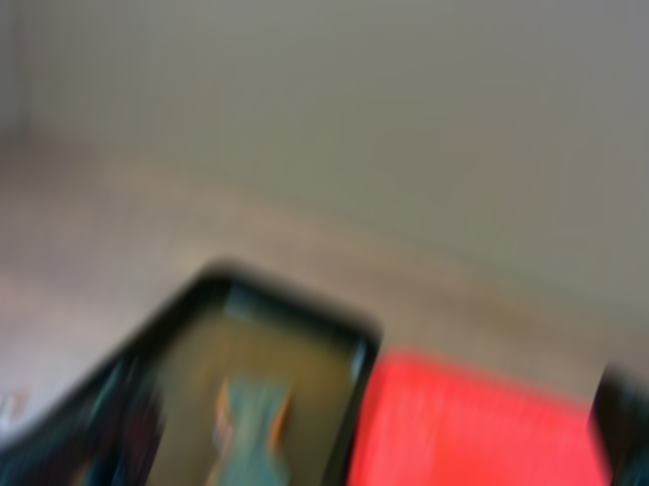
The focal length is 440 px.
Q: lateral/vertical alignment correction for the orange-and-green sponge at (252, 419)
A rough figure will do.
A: 9 cm to the left, 18 cm down
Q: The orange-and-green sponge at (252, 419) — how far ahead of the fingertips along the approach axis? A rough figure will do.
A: 16 cm
